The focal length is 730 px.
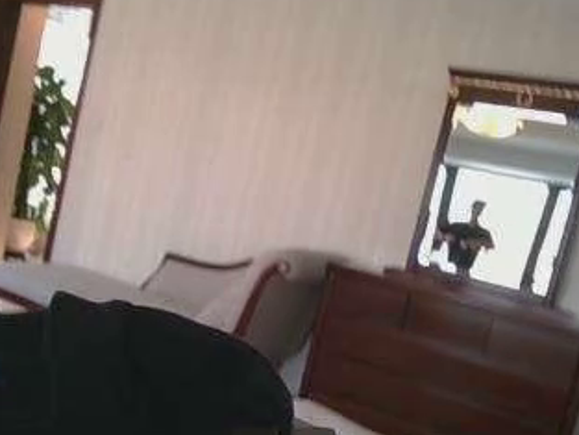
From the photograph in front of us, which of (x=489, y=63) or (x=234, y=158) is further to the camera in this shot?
(x=234, y=158)

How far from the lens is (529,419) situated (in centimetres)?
284.1

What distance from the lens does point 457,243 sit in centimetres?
348.9

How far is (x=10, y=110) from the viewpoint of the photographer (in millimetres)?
5220

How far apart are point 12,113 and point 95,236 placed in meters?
1.41

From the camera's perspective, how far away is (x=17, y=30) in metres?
5.15

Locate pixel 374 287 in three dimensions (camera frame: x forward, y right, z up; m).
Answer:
(3.177, 0.365, -0.309)

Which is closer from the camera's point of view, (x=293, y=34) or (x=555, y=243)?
(x=555, y=243)

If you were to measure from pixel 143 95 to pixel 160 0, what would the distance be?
56.7 centimetres

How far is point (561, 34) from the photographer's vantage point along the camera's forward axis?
3.40 meters

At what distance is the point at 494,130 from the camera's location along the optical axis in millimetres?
3445

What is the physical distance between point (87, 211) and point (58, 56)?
4.540 feet

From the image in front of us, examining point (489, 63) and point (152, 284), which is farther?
point (152, 284)

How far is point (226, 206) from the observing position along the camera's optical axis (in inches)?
161.18

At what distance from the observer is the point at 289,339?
137.70 inches

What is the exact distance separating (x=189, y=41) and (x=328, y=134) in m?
1.07

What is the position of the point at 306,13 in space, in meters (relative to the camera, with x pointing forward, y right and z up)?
(3.971, 0.081, 1.081)

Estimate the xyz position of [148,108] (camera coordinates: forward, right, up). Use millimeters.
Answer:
(4382, -852, 654)

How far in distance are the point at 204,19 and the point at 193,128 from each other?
631mm

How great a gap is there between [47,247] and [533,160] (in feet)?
9.79

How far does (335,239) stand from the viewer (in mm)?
3790
